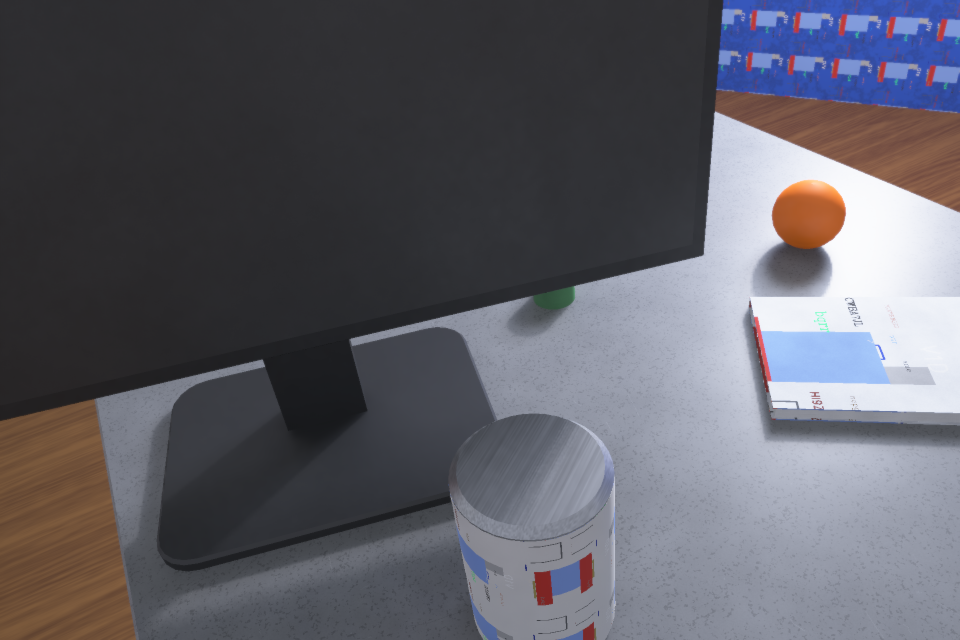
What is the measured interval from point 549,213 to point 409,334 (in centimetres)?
17.9

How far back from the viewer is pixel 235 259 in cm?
43.1

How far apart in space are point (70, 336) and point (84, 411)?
1.681 meters

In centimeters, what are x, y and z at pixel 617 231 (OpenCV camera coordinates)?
(8.7, -5.6, 48.4)

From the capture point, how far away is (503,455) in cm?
34.7

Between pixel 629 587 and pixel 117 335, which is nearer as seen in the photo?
pixel 629 587

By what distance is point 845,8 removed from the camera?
2.727 m

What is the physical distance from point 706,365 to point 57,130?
0.422 m

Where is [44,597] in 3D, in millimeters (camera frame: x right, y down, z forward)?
(-839, 534, 1480)

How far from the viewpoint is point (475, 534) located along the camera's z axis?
1.074 feet

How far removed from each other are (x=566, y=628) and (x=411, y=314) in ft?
0.690

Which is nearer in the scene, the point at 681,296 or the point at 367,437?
the point at 367,437

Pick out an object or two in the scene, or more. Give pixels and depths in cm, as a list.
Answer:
- monitor (325, 223): 43.2 cm
- ball (808, 214): 61.2 cm

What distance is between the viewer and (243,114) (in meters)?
0.387

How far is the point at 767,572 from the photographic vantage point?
40.9 centimetres

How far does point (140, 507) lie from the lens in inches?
19.46

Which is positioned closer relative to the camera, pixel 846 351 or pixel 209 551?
pixel 209 551

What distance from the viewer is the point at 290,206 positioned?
16.57 inches
